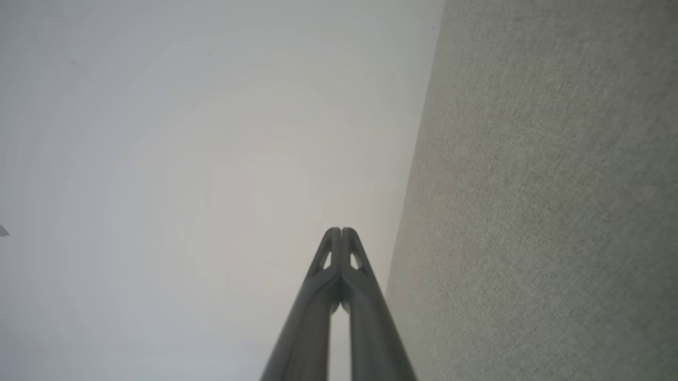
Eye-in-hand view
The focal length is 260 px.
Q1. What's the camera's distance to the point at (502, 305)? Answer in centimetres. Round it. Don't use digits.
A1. Eighteen centimetres

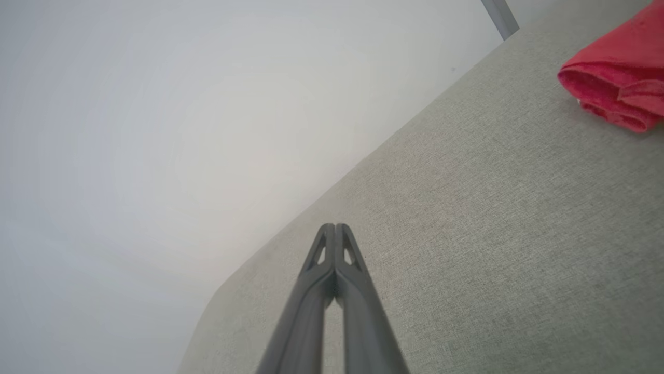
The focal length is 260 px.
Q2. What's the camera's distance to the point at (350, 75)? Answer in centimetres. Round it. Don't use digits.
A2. Fifty-three centimetres

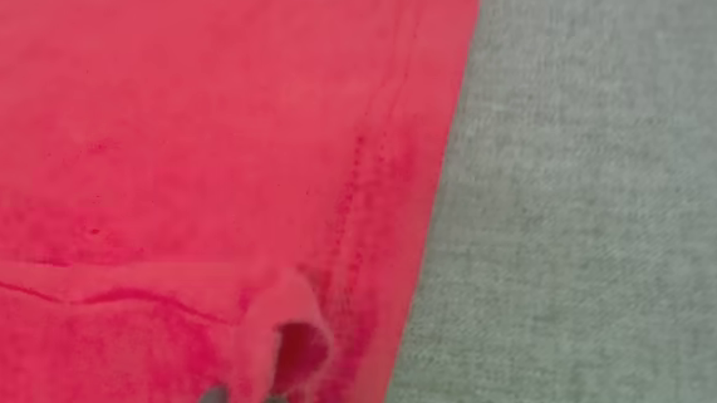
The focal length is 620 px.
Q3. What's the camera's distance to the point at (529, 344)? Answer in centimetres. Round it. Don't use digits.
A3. Twelve centimetres

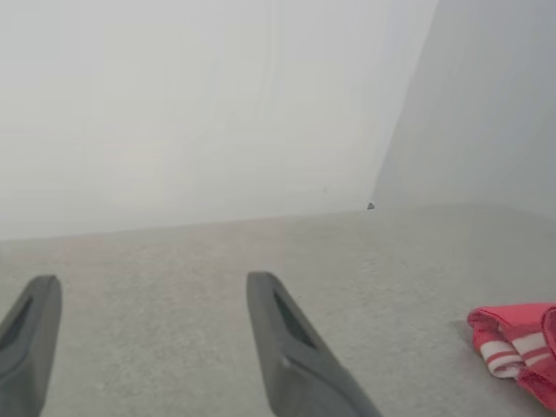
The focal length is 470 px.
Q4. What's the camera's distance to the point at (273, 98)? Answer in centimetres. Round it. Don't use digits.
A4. Sixty-one centimetres

